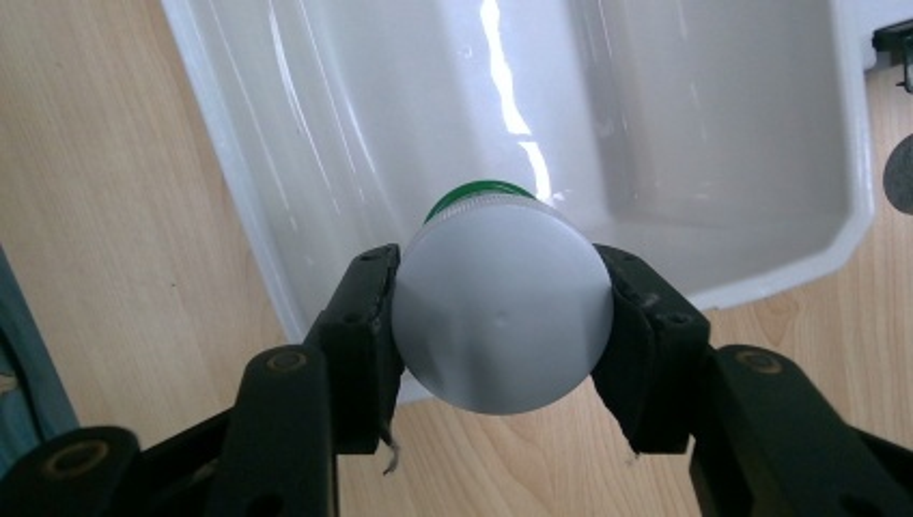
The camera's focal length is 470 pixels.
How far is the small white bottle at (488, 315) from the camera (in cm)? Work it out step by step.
Physical span ≈ 4.1 cm
Edges: (423, 381), (575, 229)
Span in the image = √((575 − 423)² + (381 − 229)²) = 215 px
Depth = focal length × physical span ÷ span in the image = 470 × 4.1 ÷ 215 = 9.0 cm
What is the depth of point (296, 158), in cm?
24.8
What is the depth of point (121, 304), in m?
0.258
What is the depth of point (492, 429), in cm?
28.6
